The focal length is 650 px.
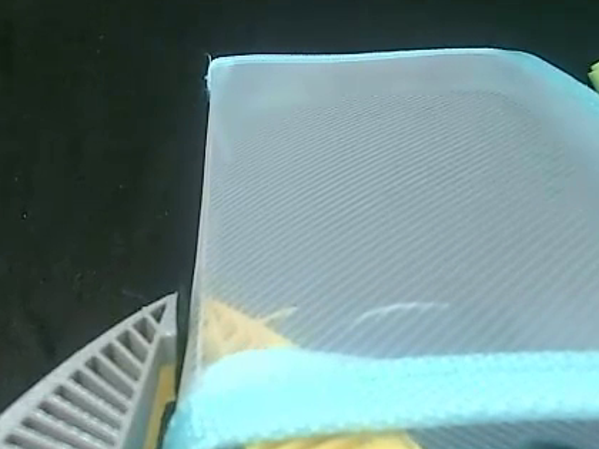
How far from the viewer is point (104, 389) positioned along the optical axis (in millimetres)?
105

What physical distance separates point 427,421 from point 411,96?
0.196m

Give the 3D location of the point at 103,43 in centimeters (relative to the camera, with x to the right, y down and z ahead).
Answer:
(-8.4, -7.8, 27.5)

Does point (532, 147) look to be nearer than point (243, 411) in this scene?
No

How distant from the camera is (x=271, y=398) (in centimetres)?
9.6

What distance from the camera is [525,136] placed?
0.265 metres

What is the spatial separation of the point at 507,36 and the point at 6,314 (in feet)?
0.809

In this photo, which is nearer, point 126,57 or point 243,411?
point 243,411

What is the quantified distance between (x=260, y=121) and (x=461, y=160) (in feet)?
0.263

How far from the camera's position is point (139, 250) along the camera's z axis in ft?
0.905

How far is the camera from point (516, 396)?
0.326 feet

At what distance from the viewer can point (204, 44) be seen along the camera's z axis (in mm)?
278

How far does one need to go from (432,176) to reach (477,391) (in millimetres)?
162

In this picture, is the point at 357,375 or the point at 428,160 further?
the point at 428,160

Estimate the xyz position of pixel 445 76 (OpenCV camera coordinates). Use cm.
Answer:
(6.1, -6.3, 28.0)

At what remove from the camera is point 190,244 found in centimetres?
27.8

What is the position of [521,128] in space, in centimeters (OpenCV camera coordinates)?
(8.8, -3.8, 26.7)

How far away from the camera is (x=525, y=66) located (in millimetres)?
282

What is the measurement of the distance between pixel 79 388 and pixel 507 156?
20.1 centimetres

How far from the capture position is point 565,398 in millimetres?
101

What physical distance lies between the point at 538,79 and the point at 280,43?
10.9 cm
